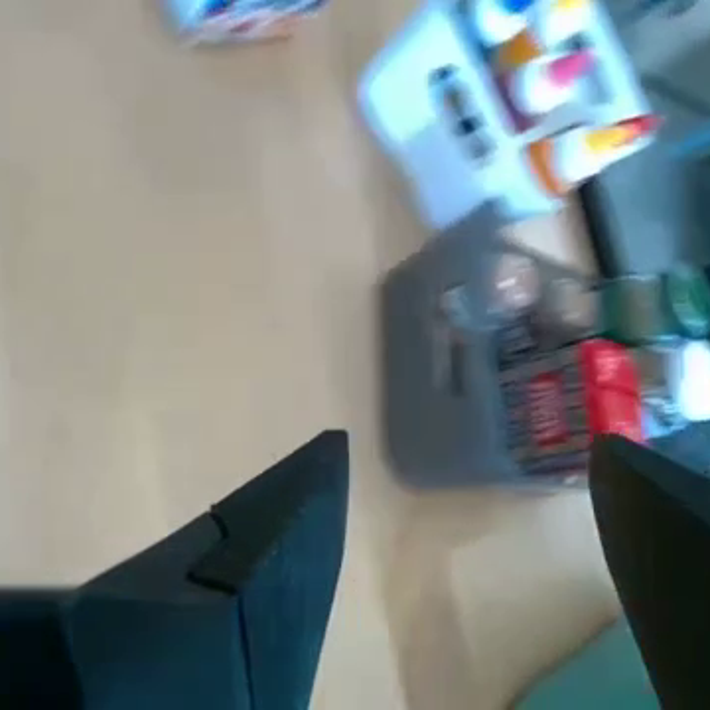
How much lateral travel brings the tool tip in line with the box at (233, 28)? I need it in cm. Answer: Around 10.1 centimetres to the left.
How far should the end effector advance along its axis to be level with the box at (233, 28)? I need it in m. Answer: 0.253 metres more.
